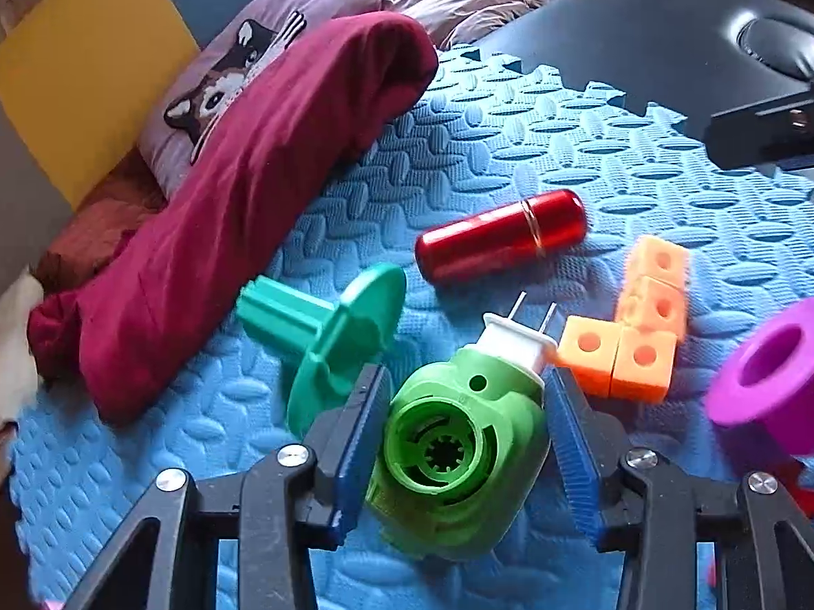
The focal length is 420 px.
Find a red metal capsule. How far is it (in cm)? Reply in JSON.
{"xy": [502, 234], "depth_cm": 16.9}
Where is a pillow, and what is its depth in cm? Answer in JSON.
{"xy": [242, 73], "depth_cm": 48.3}
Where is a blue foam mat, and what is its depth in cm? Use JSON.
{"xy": [502, 142], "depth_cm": 24.1}
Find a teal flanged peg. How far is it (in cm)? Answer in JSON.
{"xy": [331, 333], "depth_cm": 14.0}
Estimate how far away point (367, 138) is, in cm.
24.7
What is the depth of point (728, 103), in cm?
24.5
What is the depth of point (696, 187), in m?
0.194
